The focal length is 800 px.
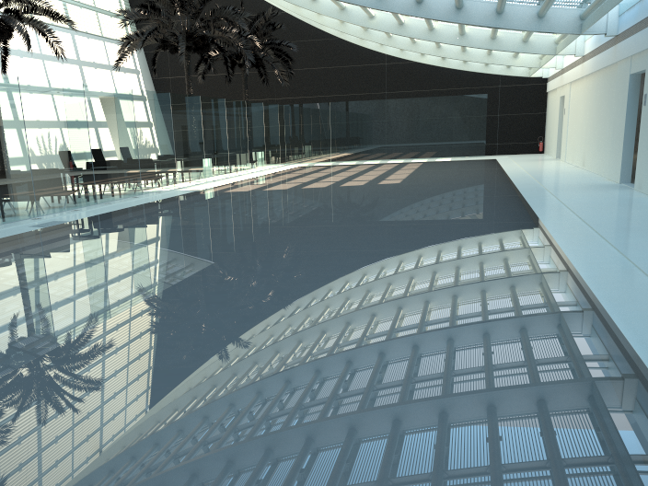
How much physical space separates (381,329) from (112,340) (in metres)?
2.05

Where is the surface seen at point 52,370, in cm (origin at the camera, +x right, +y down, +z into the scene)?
(-181, 83, 525)

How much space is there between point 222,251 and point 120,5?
32.7 metres

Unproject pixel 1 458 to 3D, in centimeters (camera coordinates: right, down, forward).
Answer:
(-156, 102, 370)

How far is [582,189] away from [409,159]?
21259 millimetres

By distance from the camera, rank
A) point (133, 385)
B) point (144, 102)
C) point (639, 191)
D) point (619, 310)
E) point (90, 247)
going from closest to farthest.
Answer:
point (133, 385)
point (619, 310)
point (90, 247)
point (639, 191)
point (144, 102)

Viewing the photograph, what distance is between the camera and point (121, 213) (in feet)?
56.8

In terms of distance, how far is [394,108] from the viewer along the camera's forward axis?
127 ft

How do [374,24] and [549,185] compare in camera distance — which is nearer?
[549,185]

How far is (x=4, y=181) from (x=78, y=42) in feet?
68.3

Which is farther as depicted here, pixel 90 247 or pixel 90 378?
pixel 90 247

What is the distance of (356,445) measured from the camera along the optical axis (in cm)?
375

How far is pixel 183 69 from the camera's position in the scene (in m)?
41.6

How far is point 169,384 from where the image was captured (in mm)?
4855

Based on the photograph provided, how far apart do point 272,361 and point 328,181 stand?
20168mm

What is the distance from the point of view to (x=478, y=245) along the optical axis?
10.4m

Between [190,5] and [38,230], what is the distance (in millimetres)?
17131

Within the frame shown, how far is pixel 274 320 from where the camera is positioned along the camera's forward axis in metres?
6.53

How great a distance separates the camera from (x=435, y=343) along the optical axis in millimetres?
5633

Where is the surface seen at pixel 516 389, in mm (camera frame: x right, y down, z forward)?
(1098, 824, 4547)

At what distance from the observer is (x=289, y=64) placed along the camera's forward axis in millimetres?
37923

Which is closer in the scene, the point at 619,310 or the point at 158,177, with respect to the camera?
the point at 619,310

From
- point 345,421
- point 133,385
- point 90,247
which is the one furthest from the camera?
point 90,247
